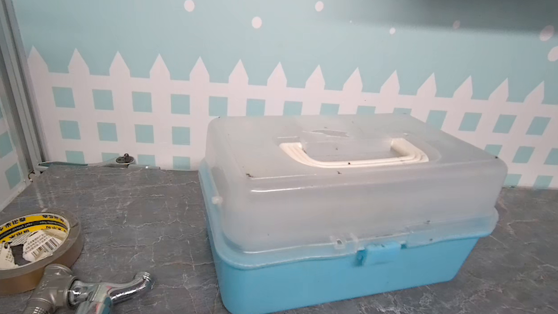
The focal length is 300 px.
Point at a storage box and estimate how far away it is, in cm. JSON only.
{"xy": [349, 204], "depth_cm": 23.0}
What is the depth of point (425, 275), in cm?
29.3
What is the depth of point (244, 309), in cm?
25.6
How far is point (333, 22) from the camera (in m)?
0.427
